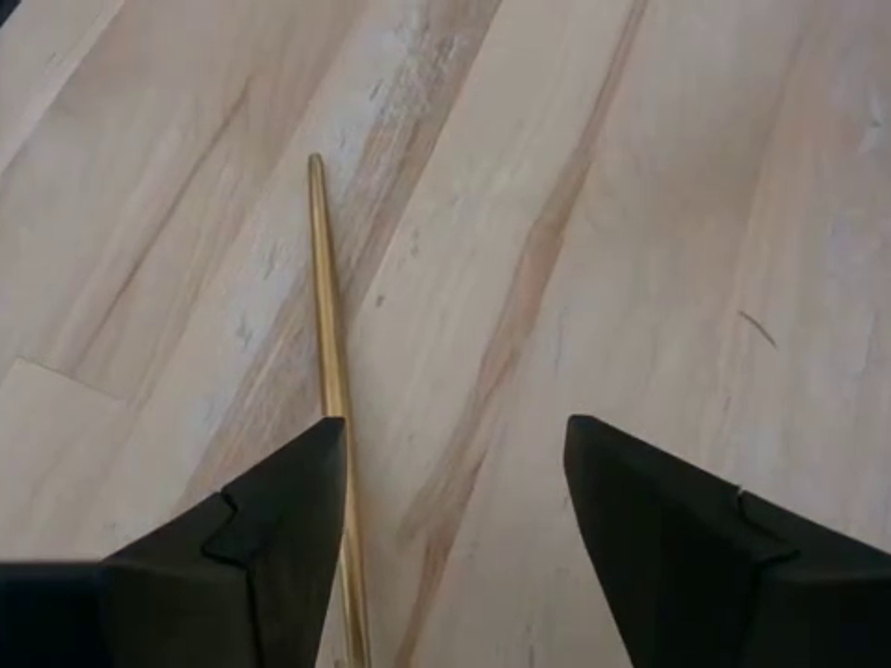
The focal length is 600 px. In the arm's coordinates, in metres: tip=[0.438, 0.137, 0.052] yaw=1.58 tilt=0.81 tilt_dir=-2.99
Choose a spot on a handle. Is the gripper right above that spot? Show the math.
Handle: at (329, 316)
Where the gripper would land: (468, 492)
Error right in the picture ≈ -0.037 m
Error up in the picture ≈ 0.049 m
Picture right, in the arm's axes = (cos(yaw), sin(yaw)) = (cos(1.58), sin(1.58)) = (-0.009, 1.000)
Picture up, in the arm's axes = (-sin(yaw), cos(yaw)) = (-1.000, -0.009)
Move = error right × picture right + error up × picture up = -0.037 × (-0.009, 1.000) + 0.049 × (-1.000, -0.009) = (-0.049, -0.037) m
New position = tip + move = (0.438, 0.137) + (-0.049, -0.037) = (0.389, 0.100) m
Distance to move = √((-0.049)² + (-0.037)²) = 0.061 m
Lined up (within 0.02 m)? 0.061 ≥ 0.02, so no
